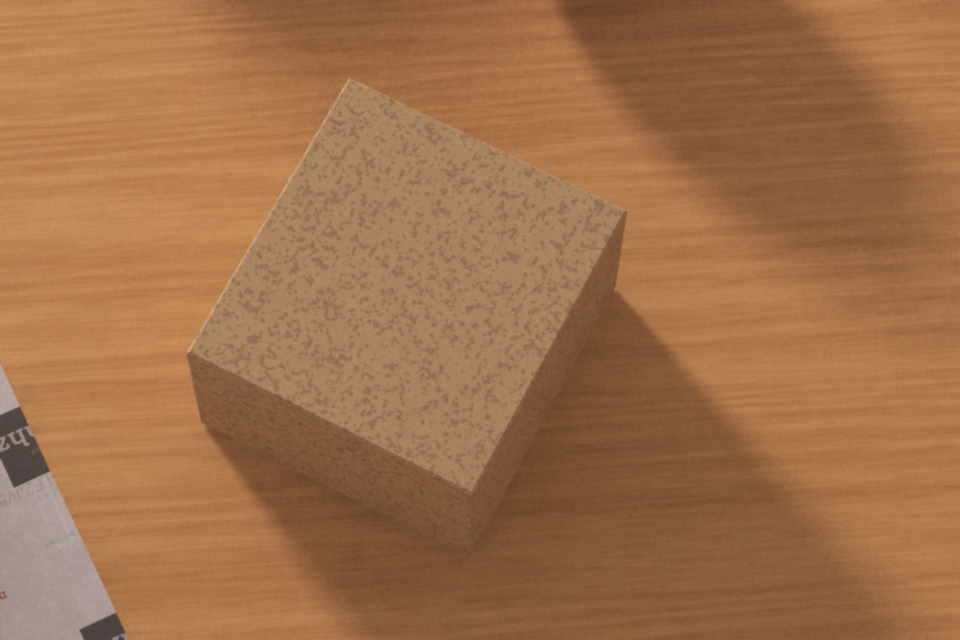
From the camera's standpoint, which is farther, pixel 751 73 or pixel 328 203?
pixel 751 73

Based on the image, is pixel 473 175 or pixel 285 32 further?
pixel 285 32

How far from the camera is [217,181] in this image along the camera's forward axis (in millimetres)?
1040

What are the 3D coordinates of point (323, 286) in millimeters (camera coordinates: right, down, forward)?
(-49, -11, 954)

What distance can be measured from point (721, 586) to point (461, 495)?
0.349ft

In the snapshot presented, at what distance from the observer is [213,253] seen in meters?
1.03

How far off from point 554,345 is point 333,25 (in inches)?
6.88

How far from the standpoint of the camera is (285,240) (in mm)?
960

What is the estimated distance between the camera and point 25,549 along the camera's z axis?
3.255 feet

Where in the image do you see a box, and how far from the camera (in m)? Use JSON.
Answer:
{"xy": [407, 315], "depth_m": 0.951}

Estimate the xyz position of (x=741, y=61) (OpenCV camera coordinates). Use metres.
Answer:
(0.091, -0.090, 1.060)

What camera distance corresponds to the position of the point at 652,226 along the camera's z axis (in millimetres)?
1037

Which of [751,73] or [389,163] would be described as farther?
[751,73]

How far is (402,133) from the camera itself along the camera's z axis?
0.97 meters

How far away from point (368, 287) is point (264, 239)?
1.45 inches

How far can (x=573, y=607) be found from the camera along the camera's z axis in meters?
0.99

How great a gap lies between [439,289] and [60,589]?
16.1 centimetres

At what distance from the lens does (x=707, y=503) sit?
100.2cm
